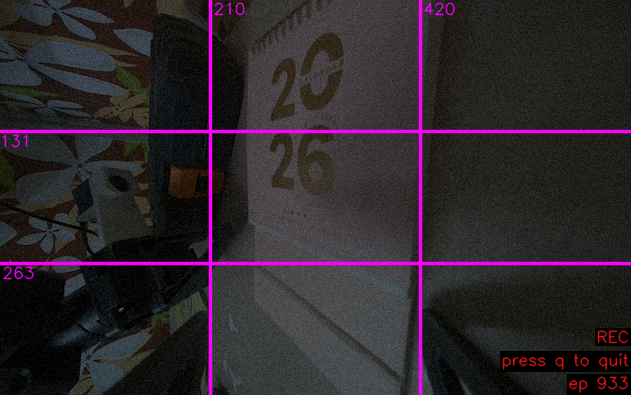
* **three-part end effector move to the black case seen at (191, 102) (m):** 0.11 to the left, 0.07 up, 0.16 forward
